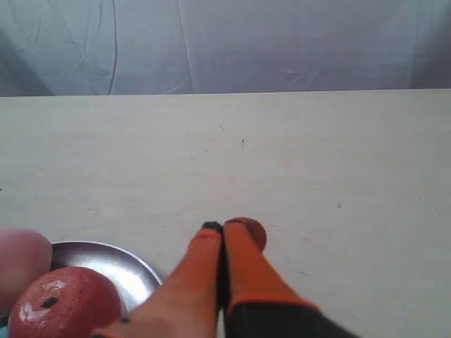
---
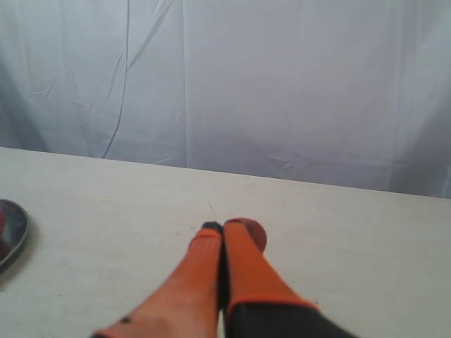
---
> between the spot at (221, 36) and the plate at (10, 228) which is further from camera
the spot at (221, 36)
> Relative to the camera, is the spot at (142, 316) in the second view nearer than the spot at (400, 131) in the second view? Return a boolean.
true
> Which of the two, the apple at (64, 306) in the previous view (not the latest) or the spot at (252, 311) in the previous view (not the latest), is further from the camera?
the apple at (64, 306) in the previous view (not the latest)
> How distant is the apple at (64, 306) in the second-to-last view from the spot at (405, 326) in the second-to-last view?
25.5 centimeters
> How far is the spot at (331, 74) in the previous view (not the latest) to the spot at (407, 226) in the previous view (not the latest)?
48.8 centimeters
